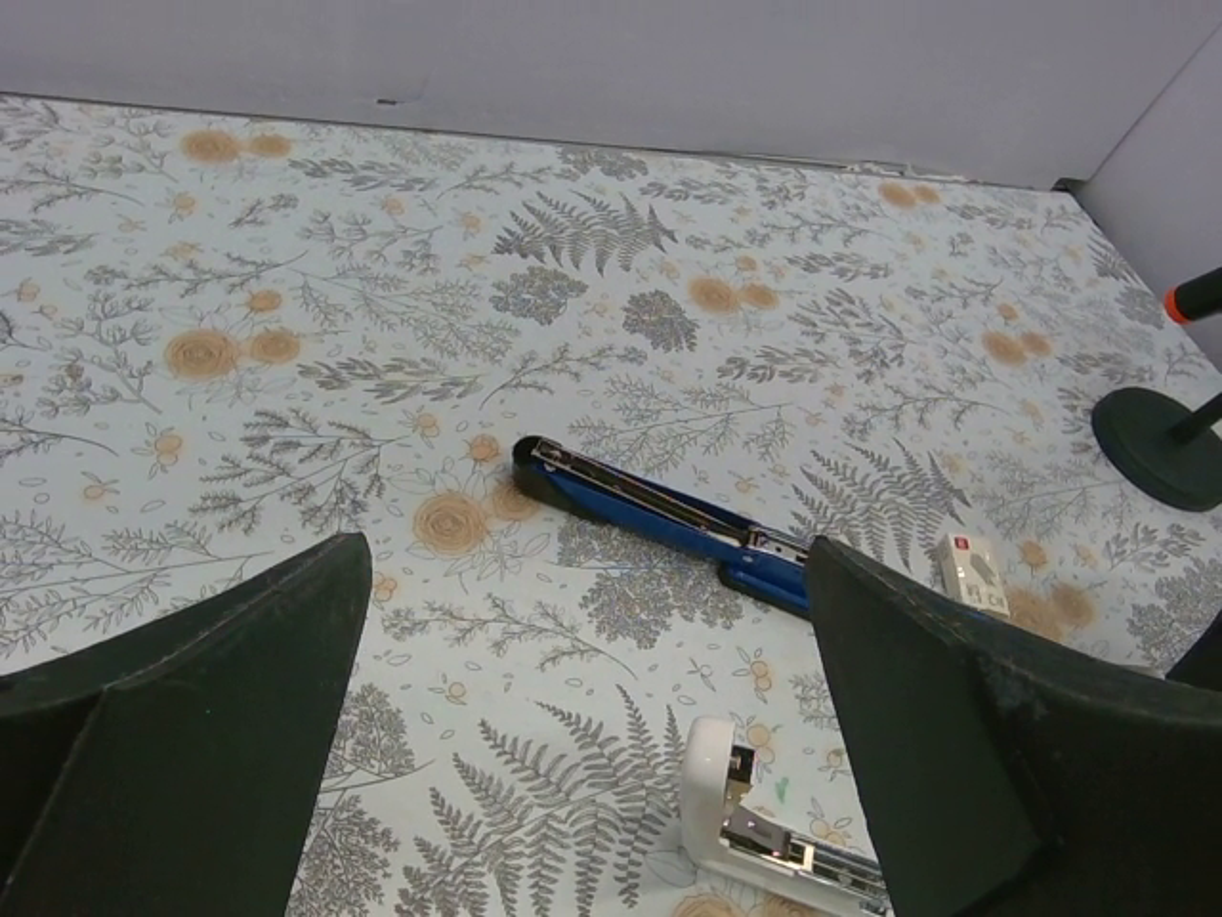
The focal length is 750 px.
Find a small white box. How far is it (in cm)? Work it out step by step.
Location: (974, 583)
Edge pixels: (944, 584), (1000, 572)
Size in the image = √((1000 − 944)² + (584 − 572)²) = 57 px
True size ≈ 3.5 cm
Distance from the camera = focal length × true size ÷ size in the image = 750 × 3.5 ÷ 57 = 46.1 cm
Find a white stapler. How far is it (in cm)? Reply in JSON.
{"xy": [799, 870], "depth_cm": 33.0}
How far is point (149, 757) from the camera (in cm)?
7.7
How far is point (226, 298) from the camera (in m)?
0.466
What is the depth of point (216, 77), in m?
0.572
